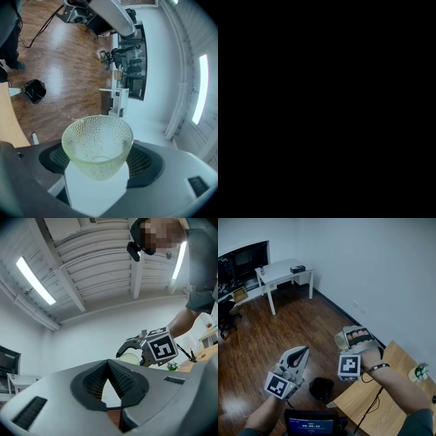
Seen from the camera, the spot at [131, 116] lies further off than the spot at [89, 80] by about 114 centimeters.
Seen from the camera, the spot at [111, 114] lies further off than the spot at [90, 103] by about 84 centimeters.
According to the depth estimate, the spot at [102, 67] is 175 centimeters from the camera.
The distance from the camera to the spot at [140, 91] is 236 centimeters.
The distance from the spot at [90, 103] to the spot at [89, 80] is 59 centimeters.
